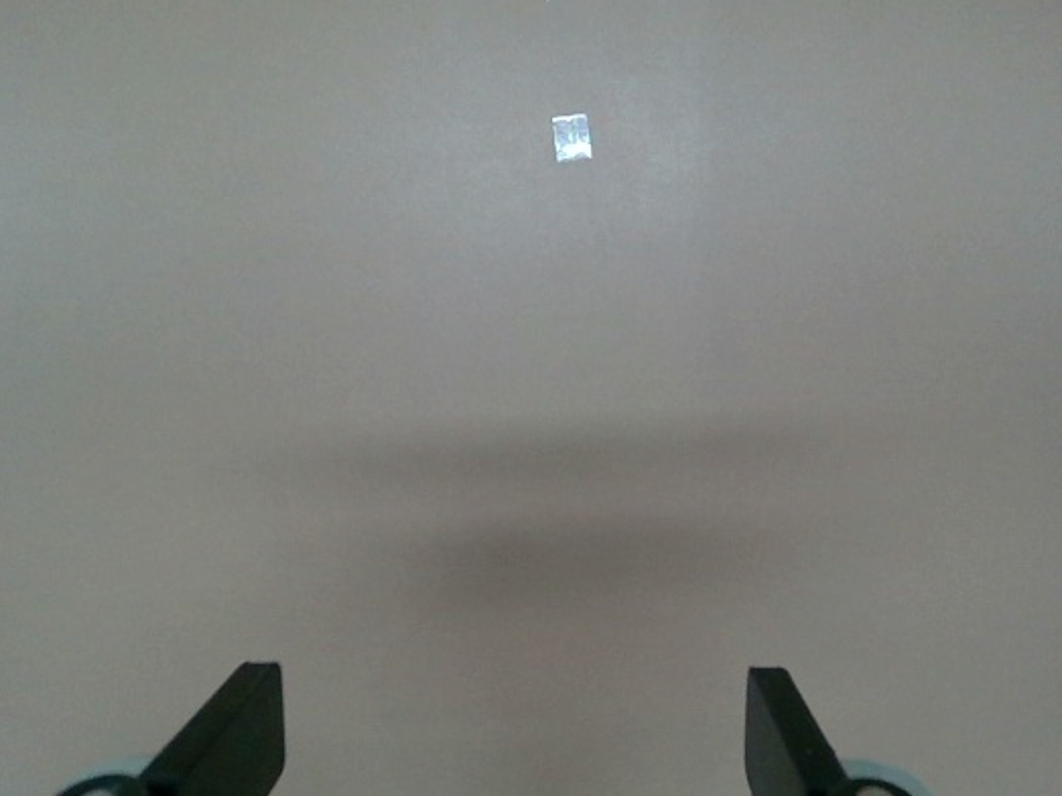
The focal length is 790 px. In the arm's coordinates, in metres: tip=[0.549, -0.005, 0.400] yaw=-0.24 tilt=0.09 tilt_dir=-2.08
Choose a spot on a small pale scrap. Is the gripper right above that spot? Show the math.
Small pale scrap: pixel (571, 133)
Where the gripper would land: (565, 377)
Error right in the image ≈ 0.008 m
Error up in the image ≈ 0.167 m
Image right, in the arm's axes = (cos(yaw), sin(yaw)) = (cos(-0.24), sin(-0.24)) = (0.971, -0.238)
Image up, in the arm's axes = (-sin(yaw), cos(yaw)) = (0.238, 0.971)
Move = error right × image right + error up × image up = 0.008 × (0.971, -0.238) + 0.167 × (0.238, 0.971) = (0.048, 0.160) m
Target = tip + move = (0.549, -0.005) + (0.048, 0.160) = (0.597, 0.155) m
Distance to move = √(0.048² + 0.160²) = 0.167 m
Lined up (within 0.02 m)? 0.167 ≥ 0.02, so no
